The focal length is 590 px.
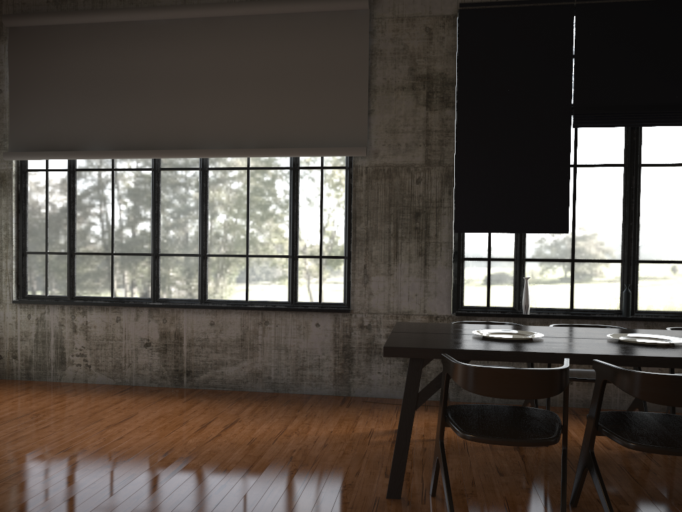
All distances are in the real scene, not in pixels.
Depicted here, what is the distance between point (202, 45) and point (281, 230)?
234 cm

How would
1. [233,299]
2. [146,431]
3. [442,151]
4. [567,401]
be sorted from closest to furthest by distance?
1. [567,401]
2. [146,431]
3. [442,151]
4. [233,299]

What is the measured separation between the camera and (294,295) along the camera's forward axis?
6935 millimetres

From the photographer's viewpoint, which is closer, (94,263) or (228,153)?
(228,153)

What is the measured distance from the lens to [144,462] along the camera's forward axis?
177 inches

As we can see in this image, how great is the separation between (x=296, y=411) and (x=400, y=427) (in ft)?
7.70

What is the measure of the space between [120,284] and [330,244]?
2678 millimetres

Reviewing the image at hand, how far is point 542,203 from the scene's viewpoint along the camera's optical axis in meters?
6.44

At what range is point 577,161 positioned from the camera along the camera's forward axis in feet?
21.2

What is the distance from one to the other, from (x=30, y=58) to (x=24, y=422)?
444cm

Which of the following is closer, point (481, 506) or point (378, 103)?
point (481, 506)

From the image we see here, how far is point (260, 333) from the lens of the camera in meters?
6.93

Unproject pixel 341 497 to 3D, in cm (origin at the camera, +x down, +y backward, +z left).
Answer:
(147, -390, 0)

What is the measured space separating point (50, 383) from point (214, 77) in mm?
4199

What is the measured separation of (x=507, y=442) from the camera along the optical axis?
3.31m

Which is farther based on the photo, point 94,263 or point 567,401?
point 94,263

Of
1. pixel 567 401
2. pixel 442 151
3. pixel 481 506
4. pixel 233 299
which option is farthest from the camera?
pixel 233 299

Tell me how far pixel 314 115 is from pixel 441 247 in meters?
2.08

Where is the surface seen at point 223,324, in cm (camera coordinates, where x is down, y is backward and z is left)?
(58, -699, 139)

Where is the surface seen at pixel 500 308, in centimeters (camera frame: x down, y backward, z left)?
(37, -660, -178)

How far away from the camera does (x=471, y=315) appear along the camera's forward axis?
651cm

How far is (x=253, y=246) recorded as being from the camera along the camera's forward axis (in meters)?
7.02

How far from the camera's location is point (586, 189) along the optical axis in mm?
6446
